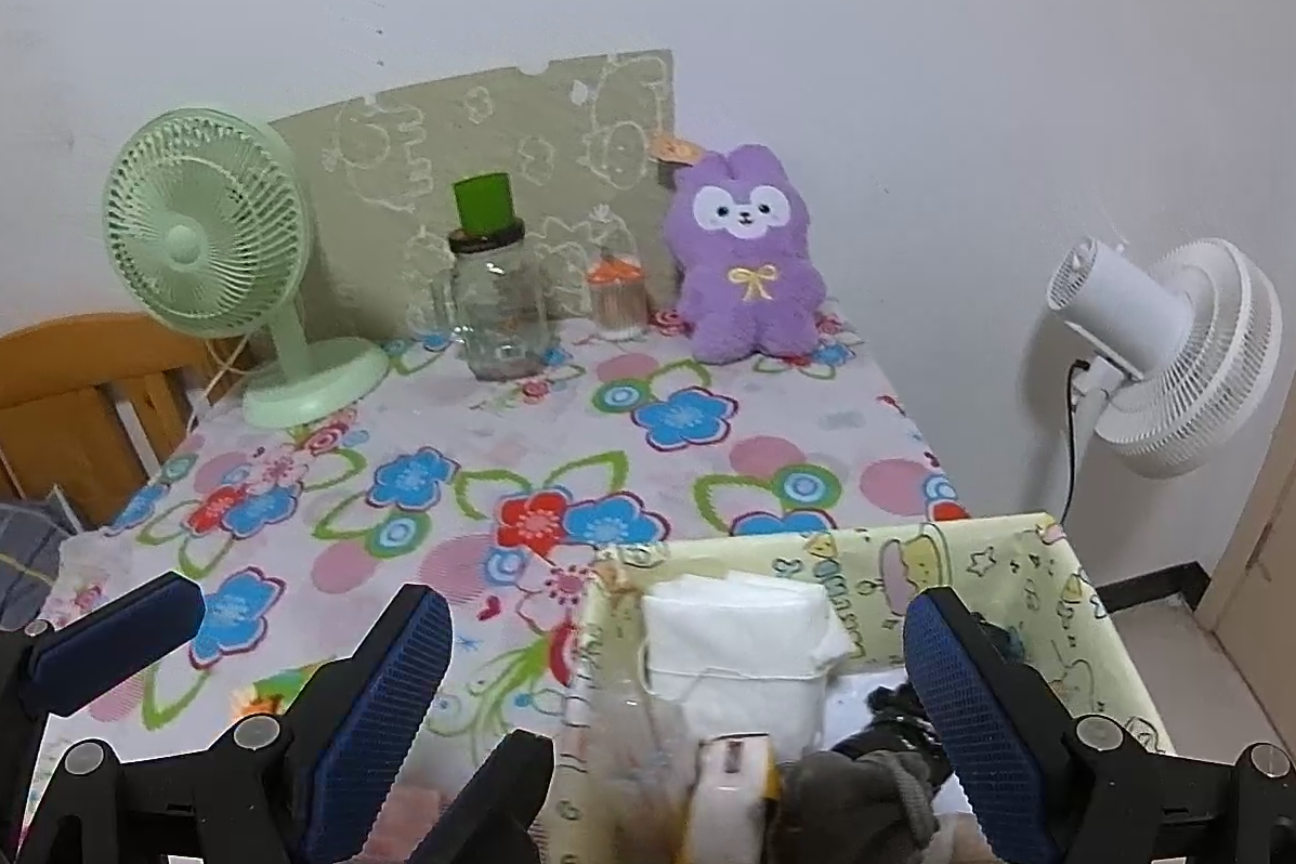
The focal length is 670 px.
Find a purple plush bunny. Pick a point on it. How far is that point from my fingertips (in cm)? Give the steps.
Where the fingertips would meet: at (681, 601), depth ≈ 12.9 cm
Purple plush bunny: at (737, 220), depth ≈ 59.7 cm
Forward = object depth − fingertip depth = 59.7 − 12.9 = 46.8 cm
Right of the fingertips ≈ 5.6 cm
Down from the fingertips ≈ -21.8 cm
Straight-line distance = √(forward² + right² + down²) = √(46.8² + 5.6² + (-21.8)²) = 51.9 cm
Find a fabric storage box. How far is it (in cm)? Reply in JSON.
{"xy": [1015, 572], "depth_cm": 26.4}
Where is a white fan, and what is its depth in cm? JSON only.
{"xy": [1189, 332], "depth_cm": 55.4}
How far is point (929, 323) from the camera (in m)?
0.770
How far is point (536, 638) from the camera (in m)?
0.351
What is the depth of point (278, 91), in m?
0.579
